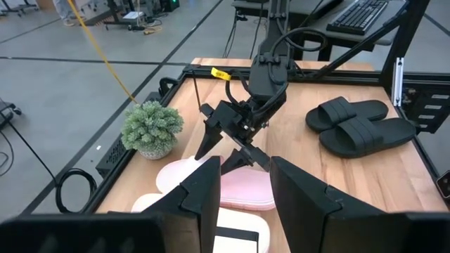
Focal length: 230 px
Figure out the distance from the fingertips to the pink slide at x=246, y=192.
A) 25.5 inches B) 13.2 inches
B
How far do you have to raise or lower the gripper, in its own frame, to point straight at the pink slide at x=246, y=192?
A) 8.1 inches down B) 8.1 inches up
A
